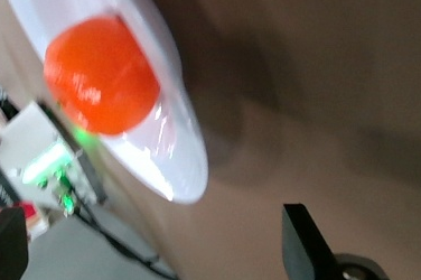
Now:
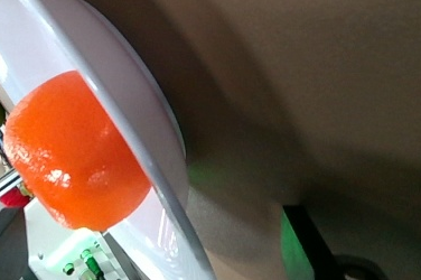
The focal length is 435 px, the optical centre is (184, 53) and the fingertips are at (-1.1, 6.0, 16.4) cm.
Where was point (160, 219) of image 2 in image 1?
[159, 129]
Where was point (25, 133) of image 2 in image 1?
[67, 60]
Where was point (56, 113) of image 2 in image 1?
[94, 45]
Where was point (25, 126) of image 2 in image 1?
[67, 54]
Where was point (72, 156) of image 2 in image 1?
[104, 78]
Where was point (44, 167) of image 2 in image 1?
[80, 87]
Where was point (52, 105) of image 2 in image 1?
[90, 39]
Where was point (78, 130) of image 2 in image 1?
[110, 60]
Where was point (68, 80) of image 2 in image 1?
[105, 20]
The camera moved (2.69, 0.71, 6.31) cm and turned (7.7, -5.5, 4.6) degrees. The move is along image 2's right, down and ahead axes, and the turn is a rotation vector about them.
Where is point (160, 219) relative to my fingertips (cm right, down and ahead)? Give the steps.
Match in image 1: (159, 129)
Lens distortion: small
Corrected for the turn = (159, 129) rotated by (-7.7, 5.5, -4.6) degrees = (209, 191)
Disparity in x = 209 - 160 = 49 px
Pixels from centre = 209 - 184 = 25 px
Depth = (focal length * move right - pixels from centre * move ahead) / disparity = (435 * 2.69 - 25 * 6.31) / 49 = (1170.15 - 157.75) / 49 = 1012.4 / 49 = 20.7 cm
Right of the camera = (x - centre x) * depth / focal length = (160 - 184) * 20.7 / 435 = -1.1 cm
Down from the camera = (y - centre y) * depth / focal length = (219 - 53) * 20.7 / 435 = 7.9 cm
From the fingertips = (right, down, depth) - fingertips = (-1.1, 7.9, 20.7) - (-1.1, 6.0, 16.4) = (0.0, 1.9, 4.3) cm
If I closed now, would that point be between the fingertips? no
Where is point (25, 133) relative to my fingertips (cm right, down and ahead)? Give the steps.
Match in image 1: (67, 60)
Lens distortion: small
Corrected for the turn = (67, 60) rotated by (-7.7, 5.5, -4.6) degrees = (113, 126)
Disparity in x = 113 - 25 = 88 px
Pixels from centre = 113 - 184 = -71 px
Depth = (focal length * move right - pixels from centre * move ahead) / disparity = (435 * 2.69 - (-71) * 6.31) / 88 = (1170.15 - (-448.01)) / 88 = 1618.16 / 88 = 18.4 cm
Right of the camera = (x - centre x) * depth / focal length = (25 - 184) * 18.4 / 435 = -6.7 cm
Down from the camera = (y - centre y) * depth / focal length = (133 - 53) * 18.4 / 435 = 3.4 cm
From the fingertips = (right, down, depth) - fingertips = (-6.7, 3.4, 18.4) - (-1.1, 6.0, 16.4) = (-5.6, -2.6, 2.0) cm
If I closed now, would that point be between the fingertips? no
